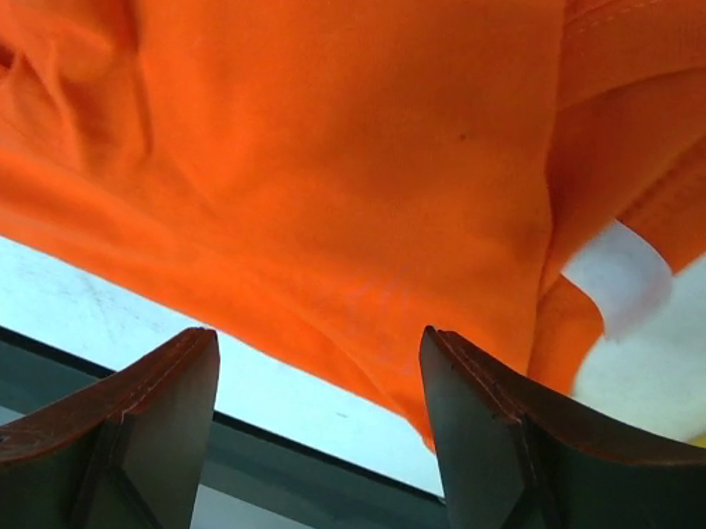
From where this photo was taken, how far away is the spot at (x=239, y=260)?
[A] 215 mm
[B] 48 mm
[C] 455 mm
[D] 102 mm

[A]

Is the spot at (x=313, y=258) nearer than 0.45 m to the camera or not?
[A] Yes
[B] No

[A]

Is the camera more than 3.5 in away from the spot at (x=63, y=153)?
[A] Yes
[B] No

[A]

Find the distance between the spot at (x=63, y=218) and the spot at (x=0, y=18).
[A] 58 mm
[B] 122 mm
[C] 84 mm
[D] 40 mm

[C]

